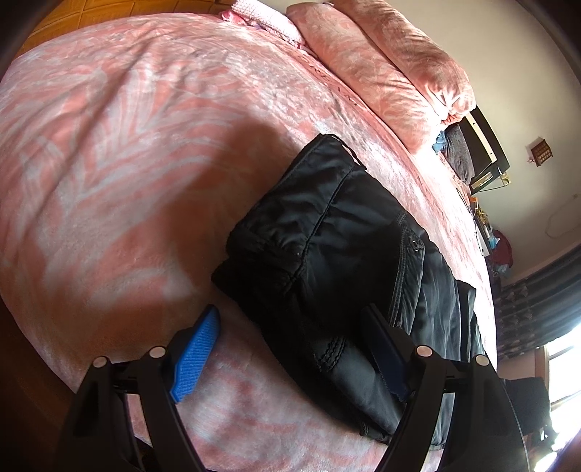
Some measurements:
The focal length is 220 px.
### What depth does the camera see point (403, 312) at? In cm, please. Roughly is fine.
12 cm.

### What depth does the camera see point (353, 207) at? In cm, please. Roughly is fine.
14 cm.

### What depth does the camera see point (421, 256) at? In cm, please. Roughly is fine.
15 cm.

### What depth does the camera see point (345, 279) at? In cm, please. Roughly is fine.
12 cm.

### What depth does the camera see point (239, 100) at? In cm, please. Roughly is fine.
19 cm.

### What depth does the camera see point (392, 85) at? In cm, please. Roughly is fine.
44 cm.

